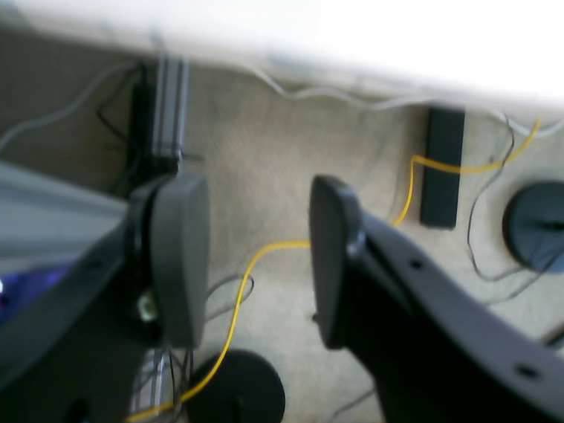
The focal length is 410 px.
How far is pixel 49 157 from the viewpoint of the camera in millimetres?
866

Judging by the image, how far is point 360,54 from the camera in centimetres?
16.3

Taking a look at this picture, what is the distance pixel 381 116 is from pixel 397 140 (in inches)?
2.66

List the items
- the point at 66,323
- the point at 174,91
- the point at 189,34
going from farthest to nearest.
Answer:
the point at 174,91
the point at 189,34
the point at 66,323

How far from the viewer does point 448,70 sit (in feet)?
0.547

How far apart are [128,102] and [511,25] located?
0.853 m

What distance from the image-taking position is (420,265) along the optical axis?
0.266 feet

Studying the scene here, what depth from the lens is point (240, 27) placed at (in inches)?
6.14

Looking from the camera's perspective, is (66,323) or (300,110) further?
(300,110)

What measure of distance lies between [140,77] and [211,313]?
55.0 centimetres

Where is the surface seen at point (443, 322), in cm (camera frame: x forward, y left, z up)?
(6.5, -2.5, -1.7)

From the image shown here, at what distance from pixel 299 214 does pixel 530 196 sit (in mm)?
540

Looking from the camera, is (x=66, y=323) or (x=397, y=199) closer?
(x=66, y=323)

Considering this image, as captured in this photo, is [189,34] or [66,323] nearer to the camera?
[66,323]

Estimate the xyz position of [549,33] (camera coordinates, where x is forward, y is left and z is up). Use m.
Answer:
(0.173, -0.107, 0.071)

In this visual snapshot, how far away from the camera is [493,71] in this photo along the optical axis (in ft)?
0.557

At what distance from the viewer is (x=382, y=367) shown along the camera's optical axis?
0.083 meters

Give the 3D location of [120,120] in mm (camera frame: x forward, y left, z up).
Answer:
(885, 358, 200)

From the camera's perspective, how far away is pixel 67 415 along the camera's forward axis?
63 millimetres

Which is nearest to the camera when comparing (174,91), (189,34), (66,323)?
(66,323)

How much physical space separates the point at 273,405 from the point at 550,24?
2.928 feet

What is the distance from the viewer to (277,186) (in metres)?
0.943

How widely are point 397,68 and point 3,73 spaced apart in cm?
99.0
